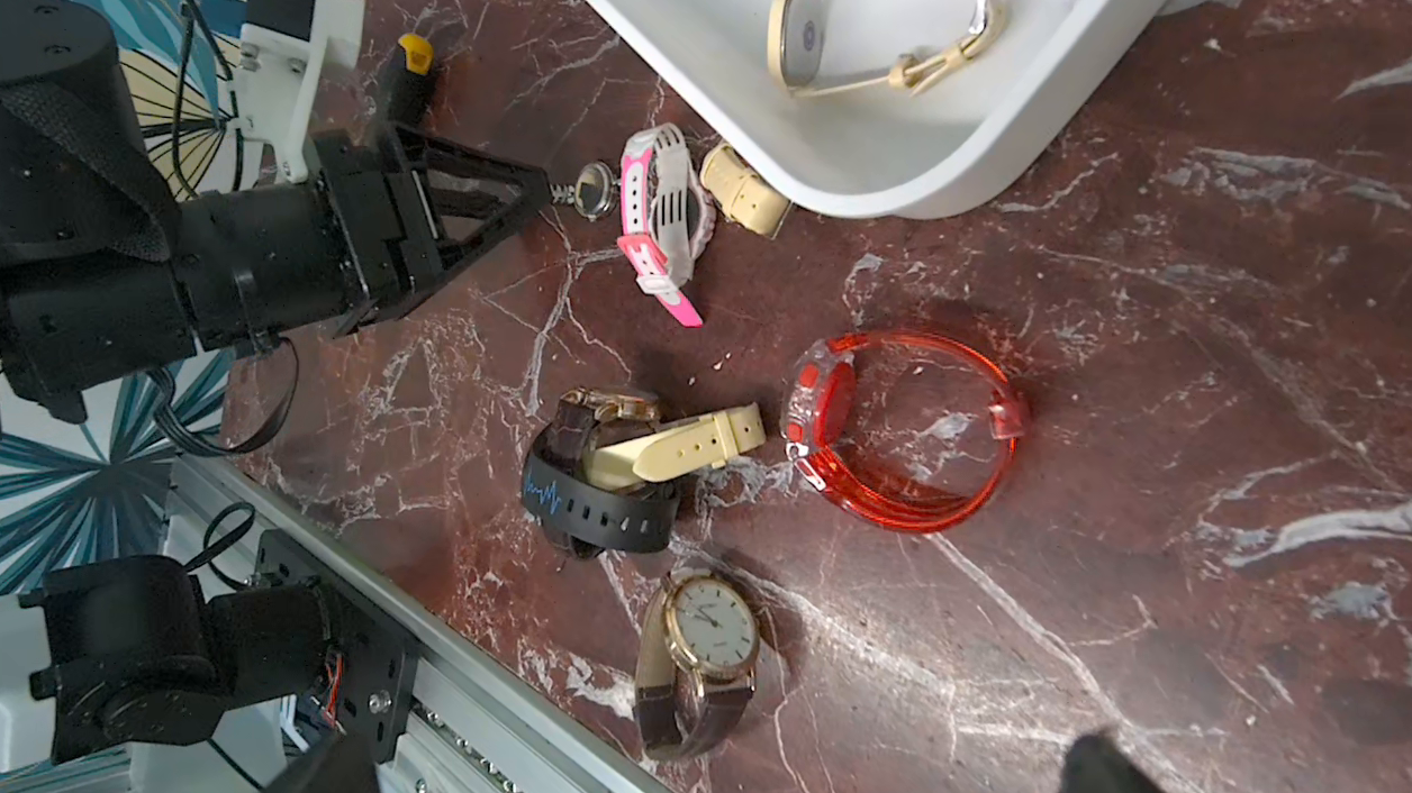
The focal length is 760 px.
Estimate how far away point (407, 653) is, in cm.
43.2
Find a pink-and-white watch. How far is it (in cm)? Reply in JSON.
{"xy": [658, 243], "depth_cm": 30.7}
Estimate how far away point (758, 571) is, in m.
0.305
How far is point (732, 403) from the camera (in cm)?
31.9
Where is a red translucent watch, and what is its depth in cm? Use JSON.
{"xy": [823, 388], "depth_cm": 25.6}
